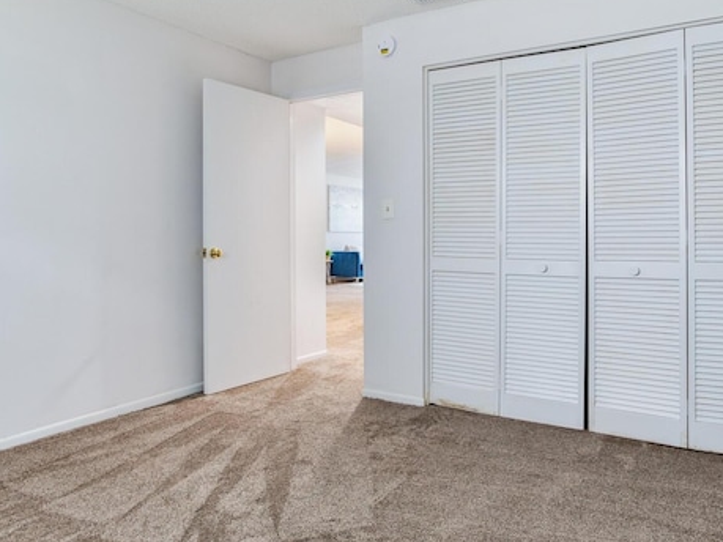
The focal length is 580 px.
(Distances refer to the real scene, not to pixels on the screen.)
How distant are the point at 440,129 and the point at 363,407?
168 centimetres

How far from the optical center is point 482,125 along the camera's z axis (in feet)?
10.6

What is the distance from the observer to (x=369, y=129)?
11.7 ft

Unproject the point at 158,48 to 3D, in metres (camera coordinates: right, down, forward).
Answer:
(-1.23, -1.36, 3.50)

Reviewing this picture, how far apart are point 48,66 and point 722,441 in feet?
12.1

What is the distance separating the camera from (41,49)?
9.50ft

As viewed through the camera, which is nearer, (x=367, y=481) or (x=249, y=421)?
(x=367, y=481)

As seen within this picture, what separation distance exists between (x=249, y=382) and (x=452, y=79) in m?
2.36

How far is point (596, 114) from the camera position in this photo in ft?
9.49

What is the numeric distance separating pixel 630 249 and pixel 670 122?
0.63 m

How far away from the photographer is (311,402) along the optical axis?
3554mm

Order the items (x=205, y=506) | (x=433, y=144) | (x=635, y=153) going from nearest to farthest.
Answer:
(x=205, y=506), (x=635, y=153), (x=433, y=144)

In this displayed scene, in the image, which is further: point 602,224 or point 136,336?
point 136,336

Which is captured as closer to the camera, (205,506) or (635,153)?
(205,506)

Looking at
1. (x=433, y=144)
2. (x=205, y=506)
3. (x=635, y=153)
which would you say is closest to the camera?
(x=205, y=506)

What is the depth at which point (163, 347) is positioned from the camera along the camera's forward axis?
3.64 m

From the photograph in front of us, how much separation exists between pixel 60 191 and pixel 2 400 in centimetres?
104

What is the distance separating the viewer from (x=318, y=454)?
271cm

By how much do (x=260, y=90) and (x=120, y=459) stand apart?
2756 mm

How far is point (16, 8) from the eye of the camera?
278cm

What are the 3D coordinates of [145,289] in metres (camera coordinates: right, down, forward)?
(-1.28, 0.10, 3.51)

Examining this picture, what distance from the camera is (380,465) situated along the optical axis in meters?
2.58

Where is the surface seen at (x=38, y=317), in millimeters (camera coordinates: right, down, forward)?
(-1592, 223, 2953)
